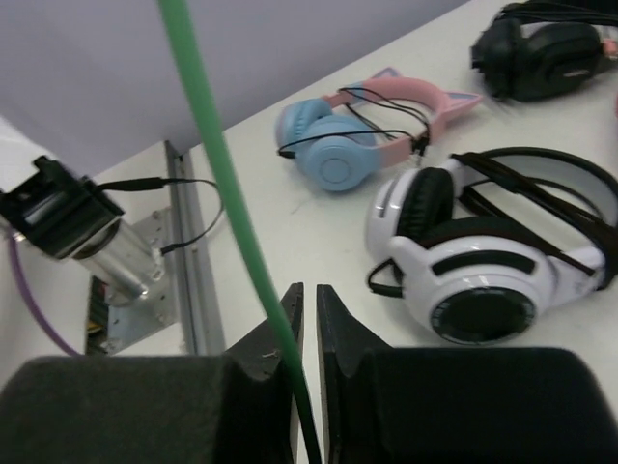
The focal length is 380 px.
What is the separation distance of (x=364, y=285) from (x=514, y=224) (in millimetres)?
148

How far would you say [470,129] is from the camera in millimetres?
435

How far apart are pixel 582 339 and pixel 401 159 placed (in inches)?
9.15

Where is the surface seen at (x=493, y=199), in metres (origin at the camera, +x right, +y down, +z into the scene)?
(0.173, -0.034, 0.362)

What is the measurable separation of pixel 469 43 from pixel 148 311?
1.830 ft

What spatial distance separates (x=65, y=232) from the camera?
0.34 meters

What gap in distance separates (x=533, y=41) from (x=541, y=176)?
0.14 meters

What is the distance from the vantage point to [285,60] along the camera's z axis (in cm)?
63.6

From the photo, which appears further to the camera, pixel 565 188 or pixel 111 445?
pixel 565 188

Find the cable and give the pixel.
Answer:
(236, 233)

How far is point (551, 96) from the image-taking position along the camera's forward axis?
422 millimetres

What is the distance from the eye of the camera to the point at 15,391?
3.2 centimetres

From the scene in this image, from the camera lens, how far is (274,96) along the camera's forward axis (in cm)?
67.0

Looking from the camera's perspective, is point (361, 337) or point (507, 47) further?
point (507, 47)

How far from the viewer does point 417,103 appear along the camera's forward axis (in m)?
0.50

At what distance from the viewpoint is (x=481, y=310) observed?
0.790ft

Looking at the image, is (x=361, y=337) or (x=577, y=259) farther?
(x=577, y=259)

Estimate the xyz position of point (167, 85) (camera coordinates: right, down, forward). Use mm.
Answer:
(-236, -240, 608)
